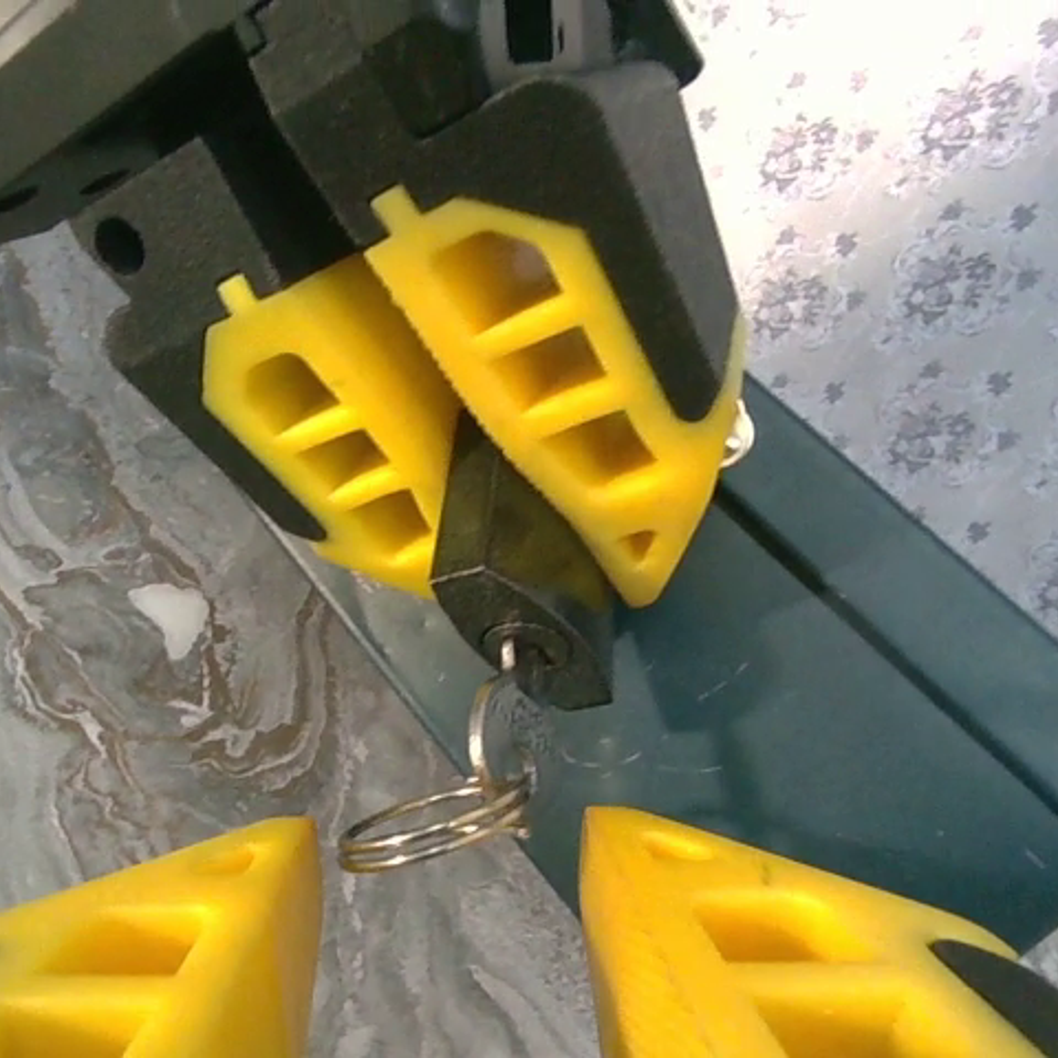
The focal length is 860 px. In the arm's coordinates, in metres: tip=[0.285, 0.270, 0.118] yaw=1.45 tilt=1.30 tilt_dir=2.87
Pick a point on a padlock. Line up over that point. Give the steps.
Padlock: at (525, 618)
Where the gripper would land: below the picture
Offset right in the picture: about 0.001 m
Offset up in the picture: about 0.020 m
Picture right, in the arm's axes = (cos(yaw), sin(yaw)) = (cos(1.45), sin(1.45)) = (0.121, 0.993)
Picture up, in the arm's axes = (-sin(yaw), cos(yaw)) = (-0.993, 0.121)
Move = offset right * picture right + offset up * picture up = 0.001 * (0.121, 0.993) + 0.020 * (-0.993, 0.121) = (-0.020, 0.003) m
Goal = tip + move = (0.285, 0.270) + (-0.020, 0.003) = (0.265, 0.273) m
Distance to move = sqrt((-0.020)^2 + 0.003^2) = 0.02022 m
Already lined up (within 0.02 m)? 0.02022 >= 0.02, so no
